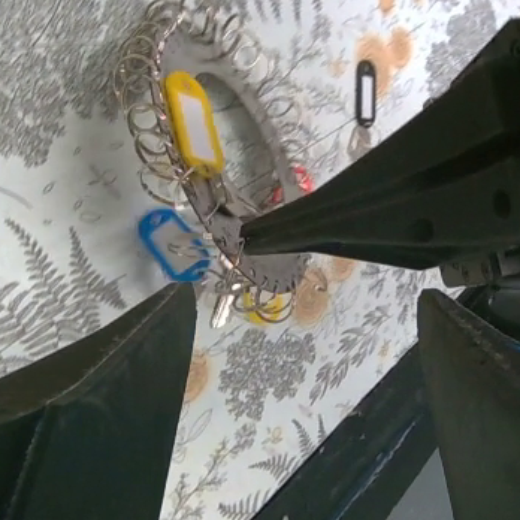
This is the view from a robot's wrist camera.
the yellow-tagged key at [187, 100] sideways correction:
5 cm left
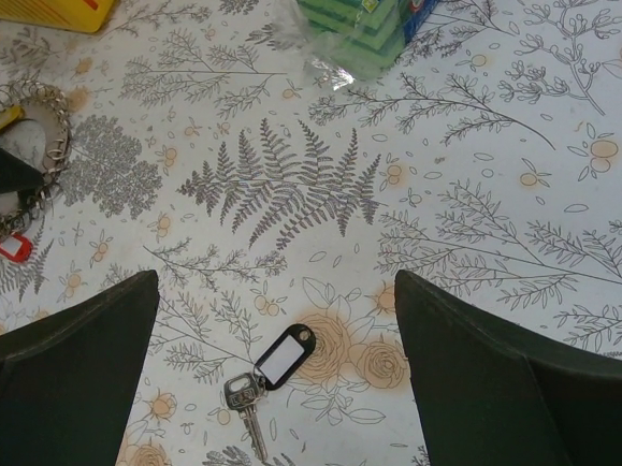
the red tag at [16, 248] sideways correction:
24 cm left
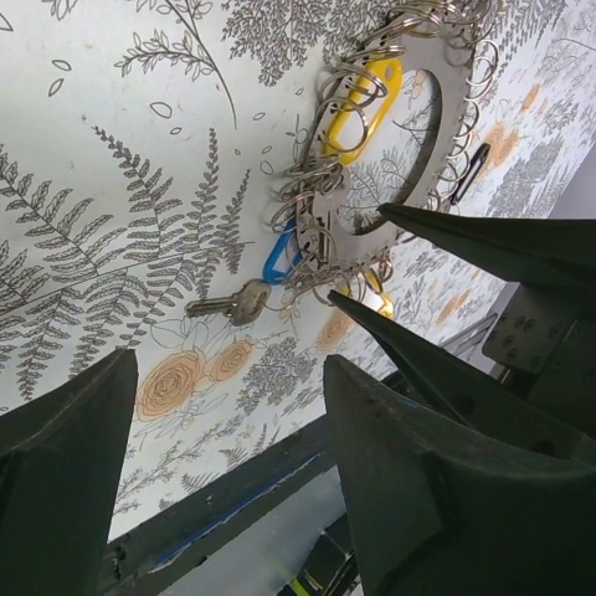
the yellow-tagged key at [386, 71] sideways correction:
7 cm right
